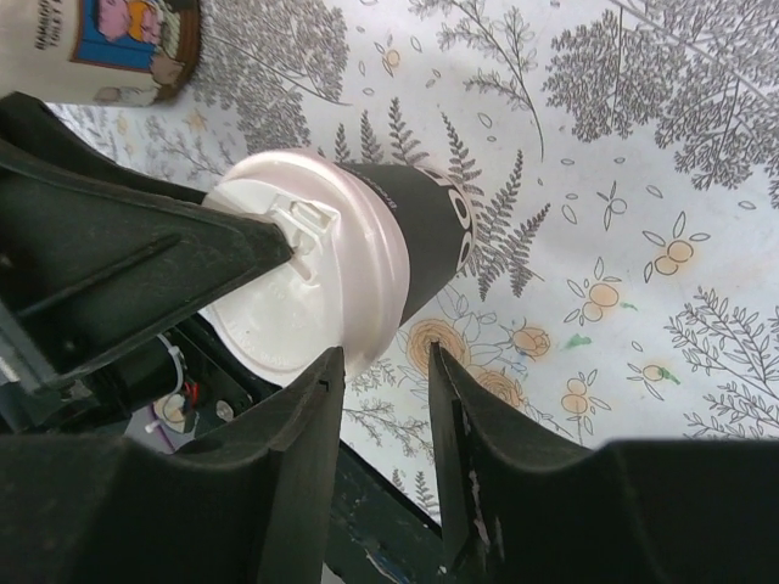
### Fingertips to the cup at (380, 234): how far in cm? Return JSON.
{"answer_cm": 3.9}

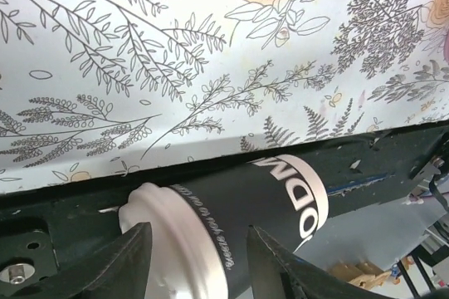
### Fingertips to the white lid at (187, 285): how far in cm? Return JSON.
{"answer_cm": 2.8}

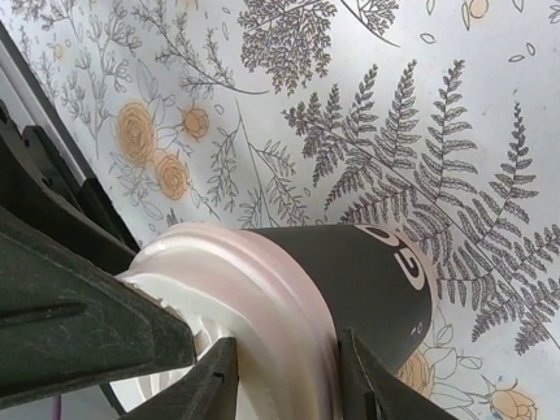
### Fingertips to the white lid at (228, 281): how far in cm? Return JSON.
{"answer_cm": 2.7}

